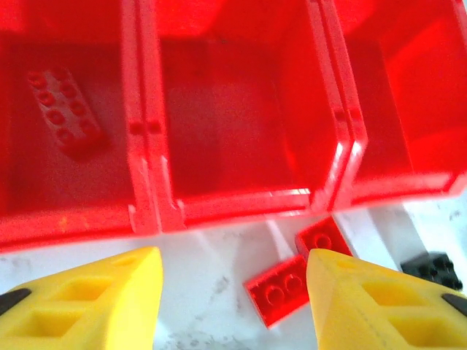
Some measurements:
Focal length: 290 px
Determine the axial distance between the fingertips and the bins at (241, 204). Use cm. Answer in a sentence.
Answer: To be level with the bins at (241, 204), the gripper must still advance 9.1 cm.
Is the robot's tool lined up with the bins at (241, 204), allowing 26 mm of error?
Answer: no
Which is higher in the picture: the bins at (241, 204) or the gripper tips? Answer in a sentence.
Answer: The bins at (241, 204) is higher in the picture.
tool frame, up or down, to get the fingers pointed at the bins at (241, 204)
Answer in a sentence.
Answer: In the tool frame, pointing straight at the bins at (241, 204) requires the gripper to move down.
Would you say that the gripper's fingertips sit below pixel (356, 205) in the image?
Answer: Yes.
